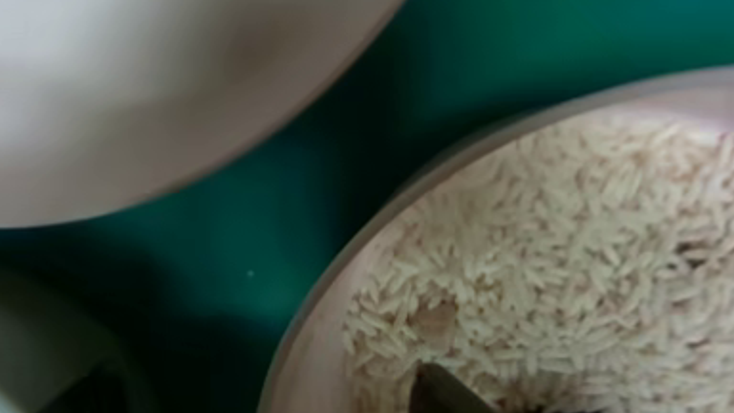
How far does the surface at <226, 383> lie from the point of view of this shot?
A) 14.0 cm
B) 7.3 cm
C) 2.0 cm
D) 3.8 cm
A
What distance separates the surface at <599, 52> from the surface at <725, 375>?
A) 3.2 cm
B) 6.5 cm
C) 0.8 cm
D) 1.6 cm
B
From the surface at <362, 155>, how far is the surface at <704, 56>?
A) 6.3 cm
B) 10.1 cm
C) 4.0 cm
A
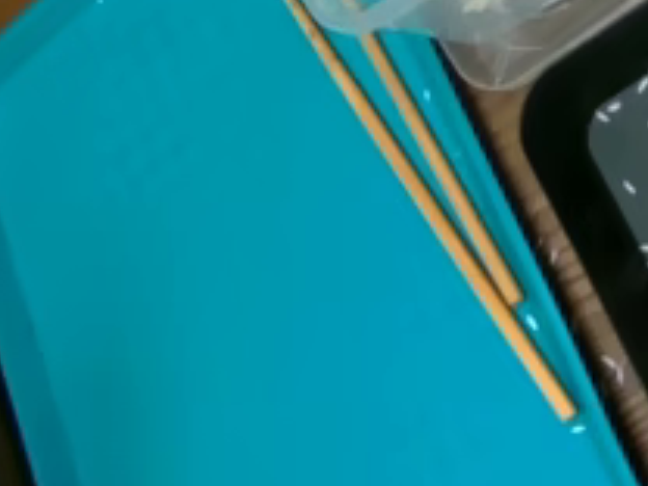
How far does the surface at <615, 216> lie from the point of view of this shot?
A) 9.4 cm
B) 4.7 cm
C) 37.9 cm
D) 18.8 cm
C
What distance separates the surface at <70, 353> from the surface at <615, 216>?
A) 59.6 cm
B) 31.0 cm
B
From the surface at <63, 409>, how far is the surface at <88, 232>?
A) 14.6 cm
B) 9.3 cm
B
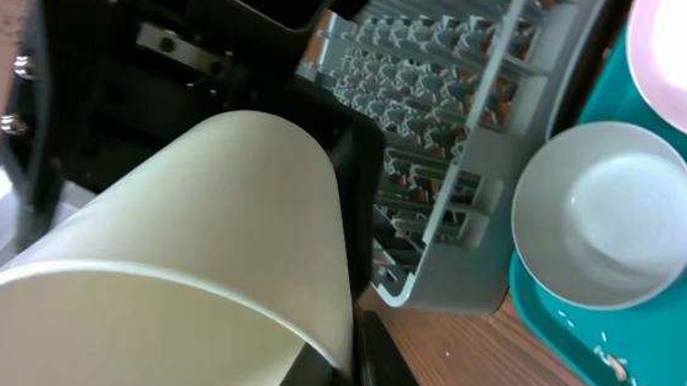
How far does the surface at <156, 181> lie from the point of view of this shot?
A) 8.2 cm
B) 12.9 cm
A
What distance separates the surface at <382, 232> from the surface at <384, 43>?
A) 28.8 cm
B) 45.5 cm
A
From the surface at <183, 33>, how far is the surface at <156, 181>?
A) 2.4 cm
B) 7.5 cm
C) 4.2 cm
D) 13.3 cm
B
